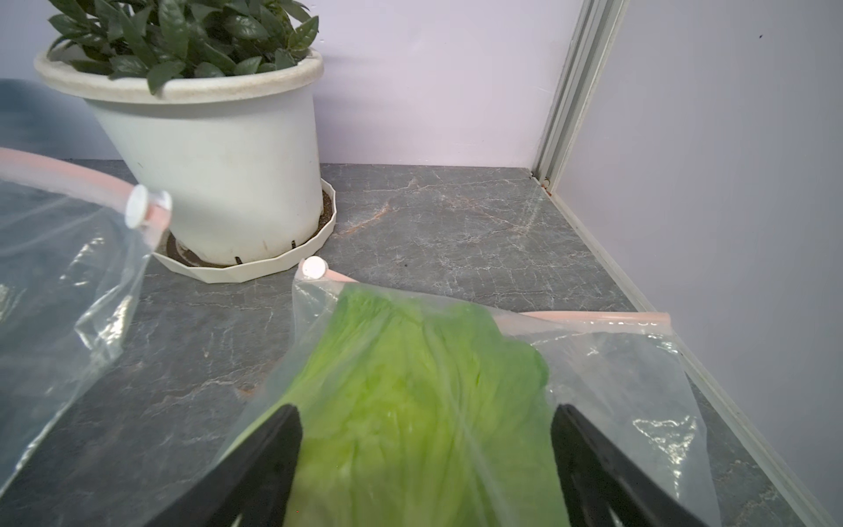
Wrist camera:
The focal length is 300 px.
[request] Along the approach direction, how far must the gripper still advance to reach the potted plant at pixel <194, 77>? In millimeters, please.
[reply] 134
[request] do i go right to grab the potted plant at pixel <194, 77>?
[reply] No.
